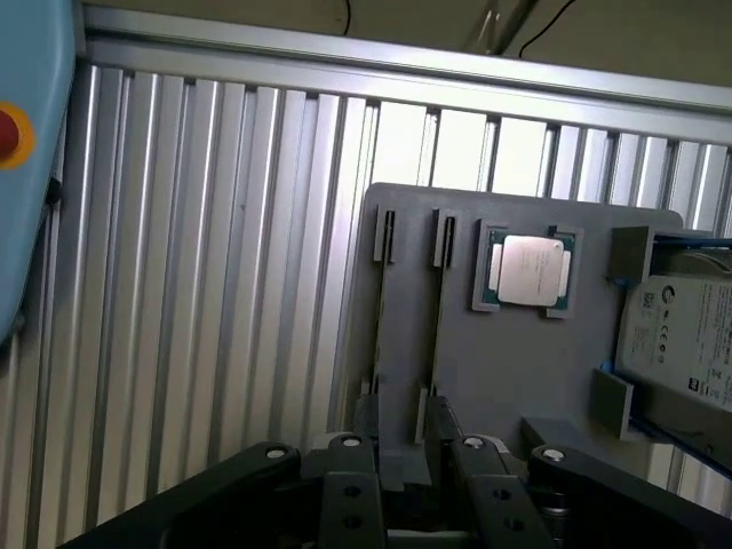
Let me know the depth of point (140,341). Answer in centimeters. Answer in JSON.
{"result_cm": 30.0}
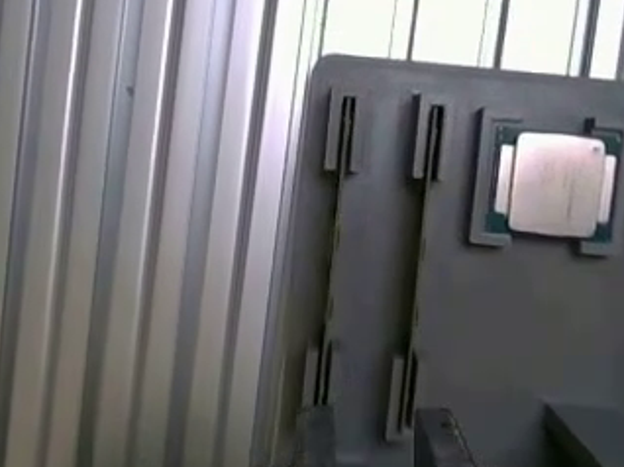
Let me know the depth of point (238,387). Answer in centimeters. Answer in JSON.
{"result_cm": 35.0}
